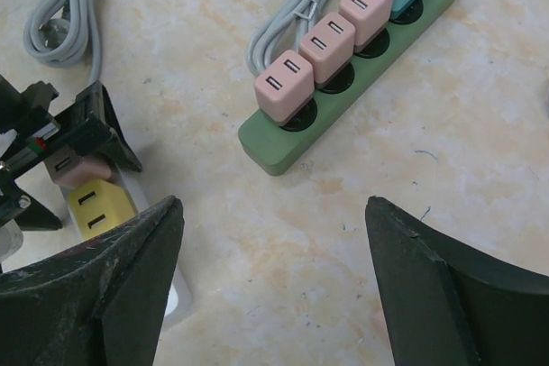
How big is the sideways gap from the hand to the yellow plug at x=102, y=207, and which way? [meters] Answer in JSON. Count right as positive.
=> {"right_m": -0.116}
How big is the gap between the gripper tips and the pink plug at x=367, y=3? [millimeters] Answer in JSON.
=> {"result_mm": 198}
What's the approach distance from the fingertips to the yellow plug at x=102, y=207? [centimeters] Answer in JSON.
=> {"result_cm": 5.5}
